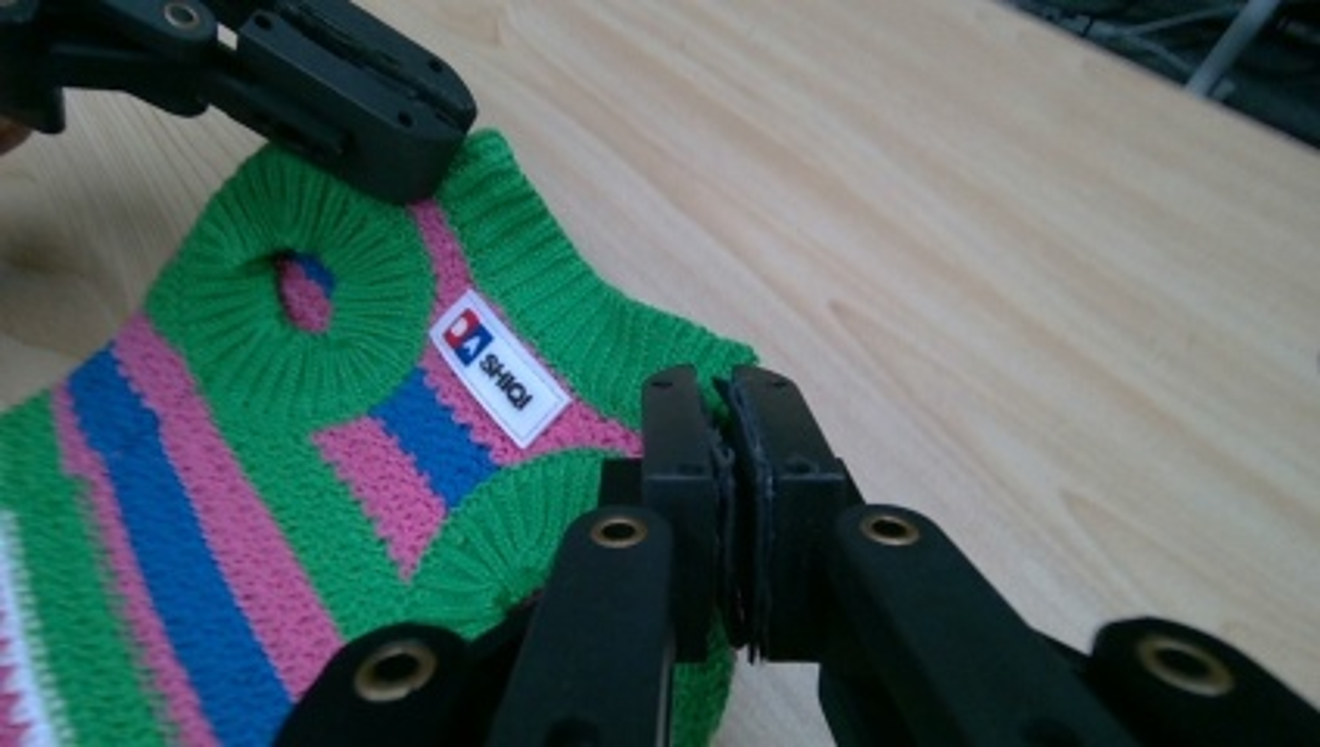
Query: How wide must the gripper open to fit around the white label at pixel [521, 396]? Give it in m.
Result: It measures about 0.016 m.
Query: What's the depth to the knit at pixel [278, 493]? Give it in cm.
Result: Maybe 13.7 cm.
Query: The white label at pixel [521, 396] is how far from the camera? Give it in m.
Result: 0.143 m from the camera.
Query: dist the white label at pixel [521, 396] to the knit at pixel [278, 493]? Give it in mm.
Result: Roughly 52 mm in a straight line.
